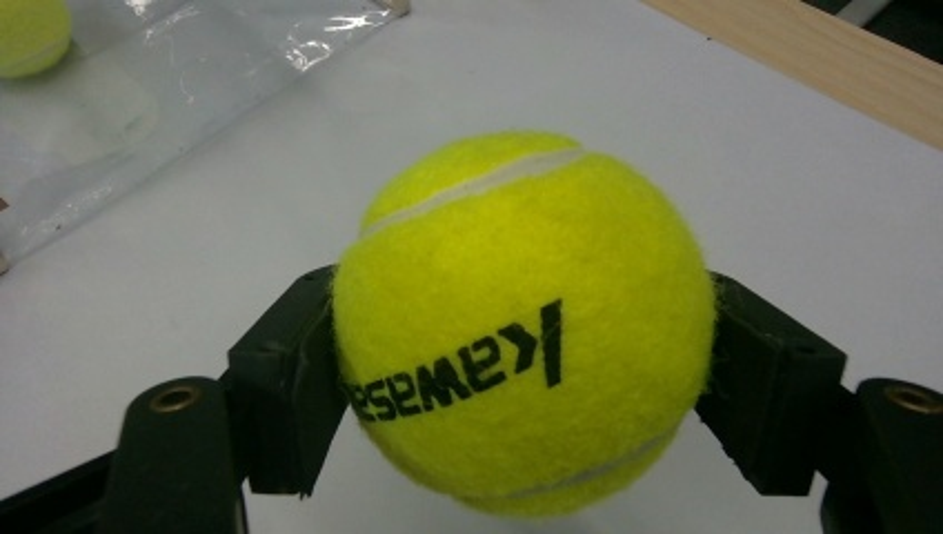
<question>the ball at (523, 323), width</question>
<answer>I'd say 2.2in.</answer>
